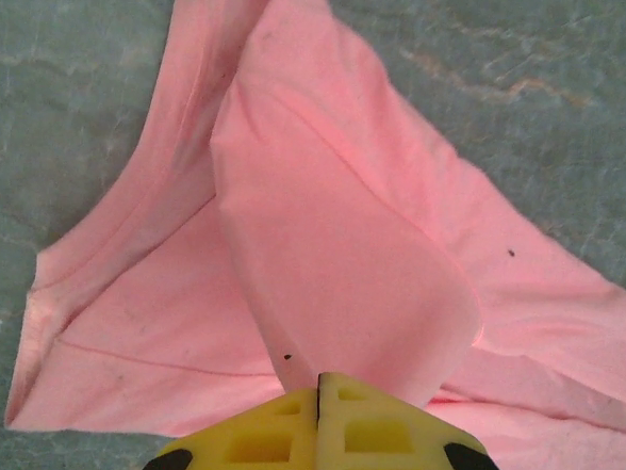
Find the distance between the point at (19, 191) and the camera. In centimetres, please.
18.5 centimetres

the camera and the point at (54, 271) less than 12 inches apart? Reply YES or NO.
YES

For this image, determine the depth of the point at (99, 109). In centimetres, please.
19.1 centimetres

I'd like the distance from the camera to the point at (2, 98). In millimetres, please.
176 millimetres

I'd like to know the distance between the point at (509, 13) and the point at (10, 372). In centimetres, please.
35.3 centimetres

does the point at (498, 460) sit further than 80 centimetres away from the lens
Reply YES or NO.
NO

